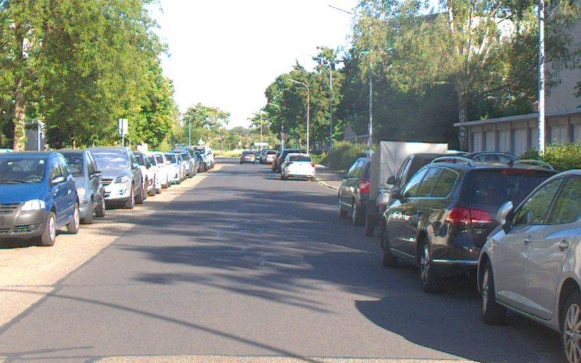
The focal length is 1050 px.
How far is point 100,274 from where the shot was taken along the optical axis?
1329 centimetres

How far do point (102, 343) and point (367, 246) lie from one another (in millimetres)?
9562

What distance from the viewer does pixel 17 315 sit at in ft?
32.8

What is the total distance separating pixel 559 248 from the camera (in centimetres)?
812

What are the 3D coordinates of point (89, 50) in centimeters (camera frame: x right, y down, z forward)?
(-991, -612, 5115)

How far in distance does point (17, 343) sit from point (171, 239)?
9.51m

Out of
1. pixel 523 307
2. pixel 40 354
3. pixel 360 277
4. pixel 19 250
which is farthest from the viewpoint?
pixel 19 250

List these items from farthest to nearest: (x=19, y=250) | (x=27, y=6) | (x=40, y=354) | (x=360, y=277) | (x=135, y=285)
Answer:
(x=27, y=6), (x=19, y=250), (x=360, y=277), (x=135, y=285), (x=40, y=354)

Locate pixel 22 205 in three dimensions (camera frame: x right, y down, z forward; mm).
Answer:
(-4375, 373, 17026)

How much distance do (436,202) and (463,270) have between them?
77cm

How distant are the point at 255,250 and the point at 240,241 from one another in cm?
164

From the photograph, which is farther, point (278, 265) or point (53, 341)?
point (278, 265)

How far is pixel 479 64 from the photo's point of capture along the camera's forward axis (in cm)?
5293

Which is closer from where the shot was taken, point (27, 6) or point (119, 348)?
point (119, 348)

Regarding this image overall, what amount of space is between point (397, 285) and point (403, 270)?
161 cm

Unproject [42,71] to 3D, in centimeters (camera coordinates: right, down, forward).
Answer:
(-1299, -549, 5439)

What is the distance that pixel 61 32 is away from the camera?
58776mm

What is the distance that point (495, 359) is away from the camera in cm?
812

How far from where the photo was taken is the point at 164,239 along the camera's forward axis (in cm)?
1826

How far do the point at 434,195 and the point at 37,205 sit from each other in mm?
7669

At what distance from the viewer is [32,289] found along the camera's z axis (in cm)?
1188

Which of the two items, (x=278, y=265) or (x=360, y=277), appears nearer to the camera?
(x=360, y=277)

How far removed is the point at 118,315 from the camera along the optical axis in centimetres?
985
